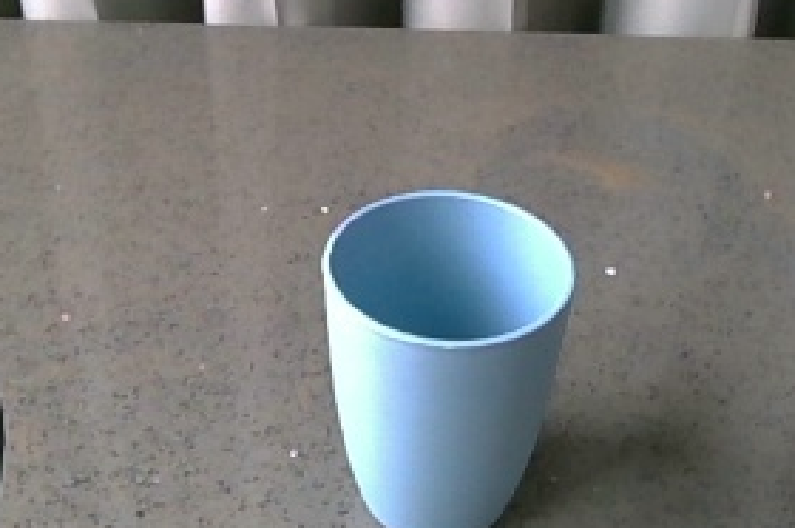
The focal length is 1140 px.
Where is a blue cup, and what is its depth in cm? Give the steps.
Position in the image: (444, 361)
Edges: (330, 369), (555, 369)
Size in pixels = 555 - 330 = 225 px
True size ≈ 6.9 cm
Distance from the camera = focal length * true size / size in pixels = 1140 * 6.9 / 225 = 35.0 cm
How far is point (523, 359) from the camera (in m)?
0.33
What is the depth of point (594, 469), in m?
0.42
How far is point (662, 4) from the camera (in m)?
0.73
